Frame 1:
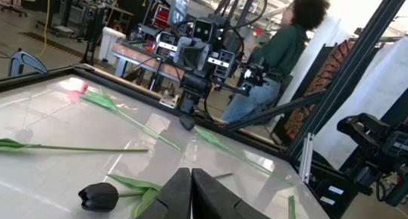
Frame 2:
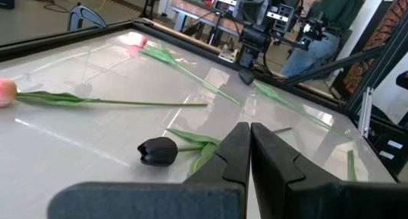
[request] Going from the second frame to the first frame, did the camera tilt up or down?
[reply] up
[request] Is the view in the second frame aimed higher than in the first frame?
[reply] no
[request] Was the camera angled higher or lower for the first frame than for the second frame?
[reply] higher
